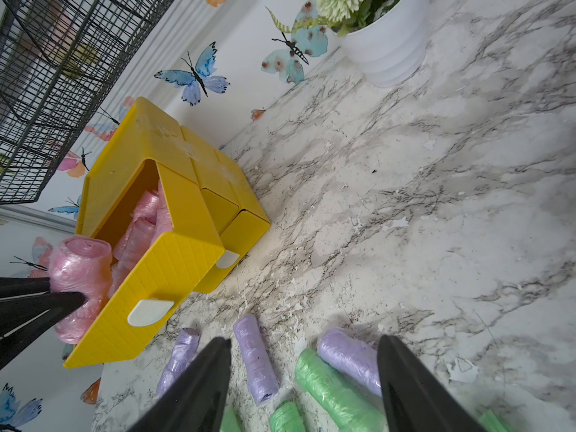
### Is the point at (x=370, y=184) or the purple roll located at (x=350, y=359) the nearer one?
That would be the purple roll located at (x=350, y=359).

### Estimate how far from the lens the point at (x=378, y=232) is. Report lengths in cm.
Depth: 32.2 centimeters.

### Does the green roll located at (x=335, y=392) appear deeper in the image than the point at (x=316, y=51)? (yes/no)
no

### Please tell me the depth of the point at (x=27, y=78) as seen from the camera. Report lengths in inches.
The depth is 17.6 inches.

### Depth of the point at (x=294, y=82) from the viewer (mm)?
The depth is 556 millimeters.

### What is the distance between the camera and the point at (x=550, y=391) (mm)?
189 millimeters, roughly.

